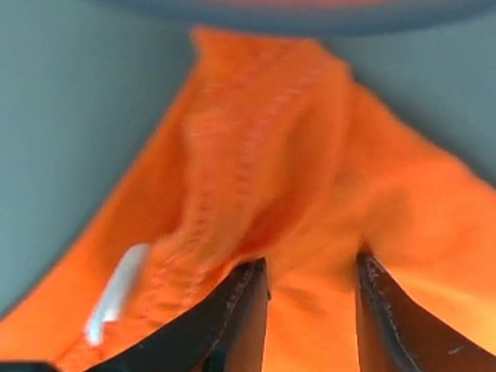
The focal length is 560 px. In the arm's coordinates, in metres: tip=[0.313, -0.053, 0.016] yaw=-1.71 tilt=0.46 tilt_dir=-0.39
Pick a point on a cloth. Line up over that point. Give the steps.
Cloth: at (276, 162)
Spot straight below the gripper: (307, 267)
Offset right in the picture ~ -0.007 m
Offset up in the picture ~ 0.031 m
Picture right, in the arm's axes = (cos(yaw), sin(yaw)) = (cos(-1.71), sin(-1.71)) = (-0.139, -0.990)
Picture up, in the arm's axes = (-sin(yaw), cos(yaw)) = (0.990, -0.139)
Move = offset right * picture right + offset up * picture up = -0.007 * (-0.139, -0.990) + 0.031 * (0.990, -0.139) = (0.032, 0.003) m
Target = tip + move = (0.313, -0.053) + (0.032, 0.003) = (0.345, -0.050) m
Length of the move = sqrt(0.032**2 + 0.003**2) = 0.032 m
Lined up to begin with (within 0.02 m)? 0.032 >= 0.02, so no
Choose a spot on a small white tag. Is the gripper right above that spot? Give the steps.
Small white tag: at (107, 308)
Spot straight below the gripper: (307, 267)
Offset right in the picture ~ -0.054 m
Offset up in the picture ~ -0.007 m
Picture right, in the arm's axes = (cos(yaw), sin(yaw)) = (cos(-1.71), sin(-1.71)) = (-0.139, -0.990)
Picture up, in the arm's axes = (-sin(yaw), cos(yaw)) = (0.990, -0.139)
Move = offset right * picture right + offset up * picture up = -0.054 * (-0.139, -0.990) + (-0.007) * (0.990, -0.139) = (0.001, 0.054) m
Target = tip + move = (0.313, -0.053) + (0.001, 0.054) = (0.314, 0.001) m
Length of the move = sqrt(0.001**2 + 0.054**2) = 0.054 m
Lined up (within 0.02 m)? 0.054 >= 0.02, so no
